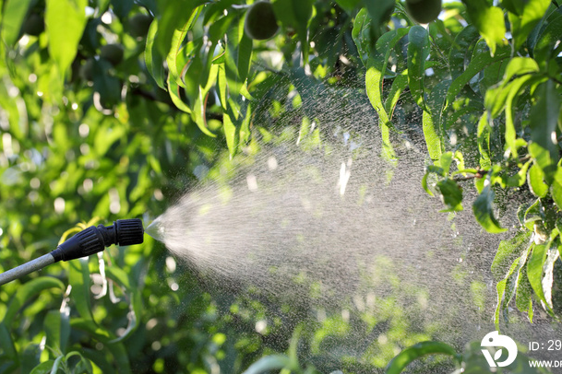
Question: distance from camera to the green leaf at (544,130) in millimeters?
Answer: 771 millimetres

